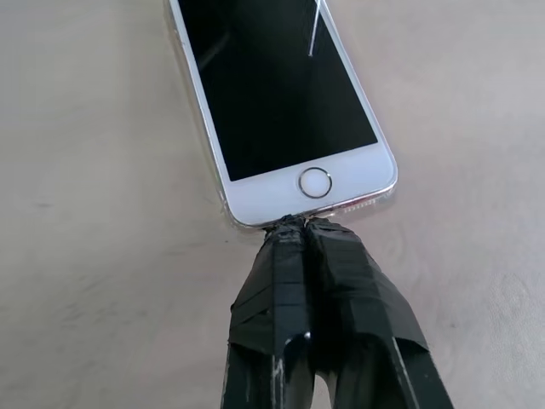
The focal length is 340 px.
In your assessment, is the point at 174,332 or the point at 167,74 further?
the point at 167,74

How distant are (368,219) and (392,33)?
0.08 meters

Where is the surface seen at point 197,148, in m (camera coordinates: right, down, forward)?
(-0.025, -0.020, 0.118)

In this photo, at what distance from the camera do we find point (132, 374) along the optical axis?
0.320 ft

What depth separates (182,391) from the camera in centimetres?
9.7

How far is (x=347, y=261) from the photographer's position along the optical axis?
0.07 metres

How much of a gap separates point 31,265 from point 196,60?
0.09 metres

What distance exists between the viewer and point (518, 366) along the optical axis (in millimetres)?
102

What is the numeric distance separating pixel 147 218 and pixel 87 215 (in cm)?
2.0

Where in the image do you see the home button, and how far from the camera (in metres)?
(316, 181), 0.102 metres

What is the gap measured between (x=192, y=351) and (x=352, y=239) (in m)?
0.06

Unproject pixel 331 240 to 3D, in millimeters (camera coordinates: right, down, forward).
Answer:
(14, 8, 76)

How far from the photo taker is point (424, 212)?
0.11 m

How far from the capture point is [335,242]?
0.08 meters

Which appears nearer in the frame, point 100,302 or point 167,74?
point 100,302

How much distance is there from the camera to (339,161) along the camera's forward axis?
0.10 meters

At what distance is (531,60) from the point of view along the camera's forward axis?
131mm
